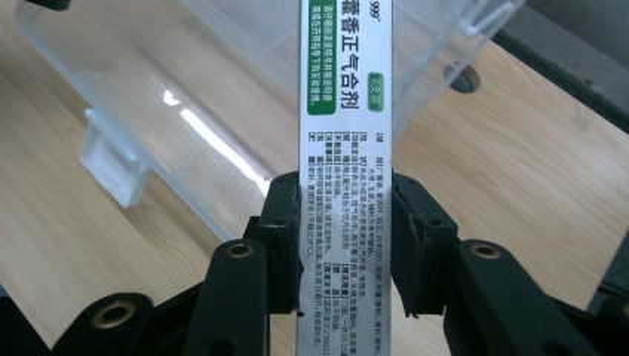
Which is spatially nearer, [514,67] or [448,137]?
[448,137]

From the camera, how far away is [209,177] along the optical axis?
34.0 centimetres

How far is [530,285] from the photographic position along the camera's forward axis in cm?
6.0

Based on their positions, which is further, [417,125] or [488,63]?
[488,63]

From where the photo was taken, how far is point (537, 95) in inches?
16.34

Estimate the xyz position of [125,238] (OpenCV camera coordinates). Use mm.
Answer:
(-183, 58, 312)

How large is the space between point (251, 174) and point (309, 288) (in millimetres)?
262

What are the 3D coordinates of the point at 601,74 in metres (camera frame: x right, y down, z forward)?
(1.101, -0.397, 1.222)

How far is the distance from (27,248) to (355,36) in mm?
364

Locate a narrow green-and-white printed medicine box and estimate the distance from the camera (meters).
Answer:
(341, 149), 0.096 meters

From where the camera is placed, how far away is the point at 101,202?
32.2cm

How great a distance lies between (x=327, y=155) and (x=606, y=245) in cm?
41.0

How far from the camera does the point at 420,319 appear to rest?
305 mm

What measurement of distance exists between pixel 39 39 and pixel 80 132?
0.10m

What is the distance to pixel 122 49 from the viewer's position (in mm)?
390

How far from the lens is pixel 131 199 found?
0.26m

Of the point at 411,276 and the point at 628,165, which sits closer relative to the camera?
the point at 411,276

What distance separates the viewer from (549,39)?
127.0cm
